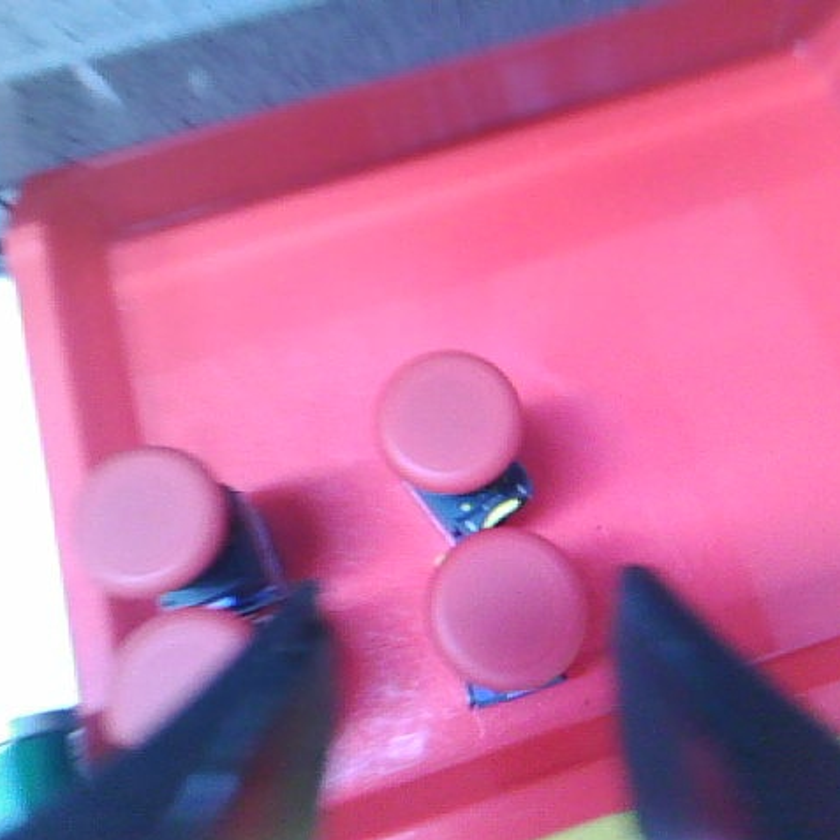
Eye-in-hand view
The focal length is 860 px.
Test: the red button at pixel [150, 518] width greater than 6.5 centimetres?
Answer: No
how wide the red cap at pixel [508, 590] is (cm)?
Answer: 3.6
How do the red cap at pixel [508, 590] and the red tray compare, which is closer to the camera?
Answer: red cap
